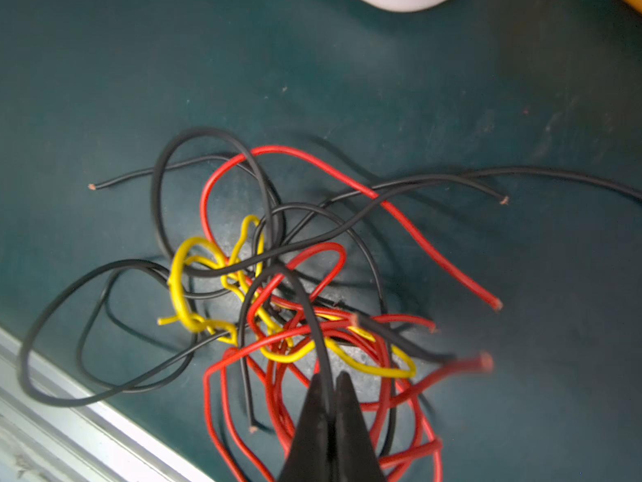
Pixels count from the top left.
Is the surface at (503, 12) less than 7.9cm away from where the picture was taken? no
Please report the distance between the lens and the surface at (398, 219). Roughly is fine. 14cm
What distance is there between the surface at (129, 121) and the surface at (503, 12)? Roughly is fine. 22cm
